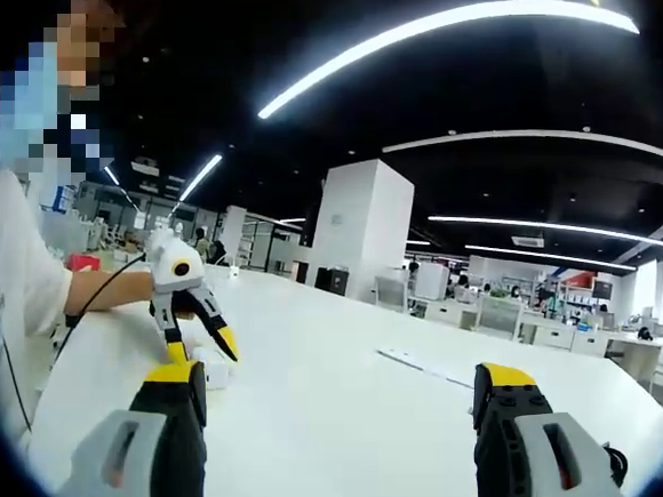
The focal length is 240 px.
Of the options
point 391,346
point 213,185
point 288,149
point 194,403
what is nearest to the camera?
point 194,403

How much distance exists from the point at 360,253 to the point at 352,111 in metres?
1.824

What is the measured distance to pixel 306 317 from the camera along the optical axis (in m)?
0.728

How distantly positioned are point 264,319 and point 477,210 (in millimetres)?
4872

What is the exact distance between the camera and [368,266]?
10.438 feet

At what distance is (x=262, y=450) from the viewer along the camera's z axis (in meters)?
0.148

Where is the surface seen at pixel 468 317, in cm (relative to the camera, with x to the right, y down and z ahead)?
(133.2, 65.5, 202.1)

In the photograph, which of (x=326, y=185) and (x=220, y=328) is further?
(x=326, y=185)

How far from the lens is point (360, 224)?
10.608 ft

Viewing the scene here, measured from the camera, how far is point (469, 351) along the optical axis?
558 millimetres

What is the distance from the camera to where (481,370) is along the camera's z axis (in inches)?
3.53

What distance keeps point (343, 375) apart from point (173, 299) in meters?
0.291

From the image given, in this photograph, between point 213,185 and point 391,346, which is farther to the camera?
point 213,185

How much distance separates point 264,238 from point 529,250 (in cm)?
649.0

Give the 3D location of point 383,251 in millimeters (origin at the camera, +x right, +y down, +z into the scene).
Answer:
(738, 46, 3385)

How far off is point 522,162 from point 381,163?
6.931 feet

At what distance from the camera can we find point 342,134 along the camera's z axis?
3132mm

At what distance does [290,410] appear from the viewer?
0.744 feet

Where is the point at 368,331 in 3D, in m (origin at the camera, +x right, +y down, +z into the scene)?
(0.108, 0.244, 0.673)

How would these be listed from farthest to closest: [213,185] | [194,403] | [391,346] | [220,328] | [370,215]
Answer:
[213,185] → [370,215] → [391,346] → [220,328] → [194,403]

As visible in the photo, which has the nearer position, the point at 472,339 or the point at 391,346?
the point at 391,346

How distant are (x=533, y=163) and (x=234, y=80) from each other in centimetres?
399.2

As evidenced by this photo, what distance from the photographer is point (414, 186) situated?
4.111 metres
